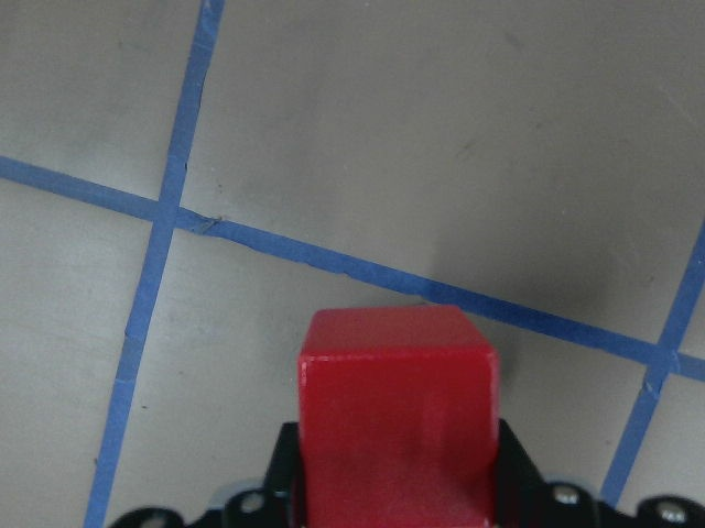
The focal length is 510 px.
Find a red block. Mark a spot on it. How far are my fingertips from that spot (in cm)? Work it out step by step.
Where the fingertips would meet: at (392, 448), depth ≈ 16.0 cm
Red block: at (400, 420), depth ≈ 14.3 cm
Ahead = object depth - fingertip depth = 14.3 - 16.0 = -1.7 cm
Right of the fingertips ≈ 0.1 cm
Down from the fingertips ≈ -1.4 cm
Total distance = √(ahead² + right² + down²) = √((-1.7)² + 0.1² + (-1.4)²) = 2.2 cm
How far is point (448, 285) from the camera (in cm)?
23.4
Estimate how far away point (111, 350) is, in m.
0.246
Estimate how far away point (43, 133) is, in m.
0.234
